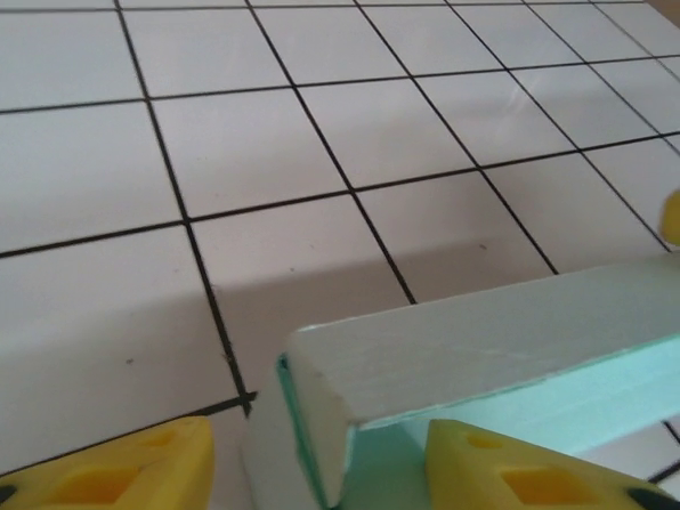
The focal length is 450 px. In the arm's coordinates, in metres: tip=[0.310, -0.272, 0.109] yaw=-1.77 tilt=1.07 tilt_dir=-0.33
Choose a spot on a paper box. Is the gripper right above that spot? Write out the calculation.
Paper box: at (561, 364)
Going straight down, the gripper lands at: (319, 440)
Offset right in the image ≈ 0.048 m
Offset up in the image ≈ 0.014 m
Image right, in the arm's axes = (cos(yaw), sin(yaw)) = (cos(-1.77), sin(-1.77)) = (-0.198, -0.980)
Image up, in the arm's axes = (-sin(yaw), cos(yaw)) = (0.980, -0.198)
Move = offset right · image right + offset up · image up = 0.048 · (-0.198, -0.980) + 0.014 · (0.980, -0.198) = (0.004, -0.050) m
Goal = tip + move = (0.310, -0.272) + (0.004, -0.050) = (0.314, -0.322) m
Length of the move = √(0.004² + (-0.050)²) = 0.050 m
Lined up (within 0.02 m)? 0.050 ≥ 0.02, so no
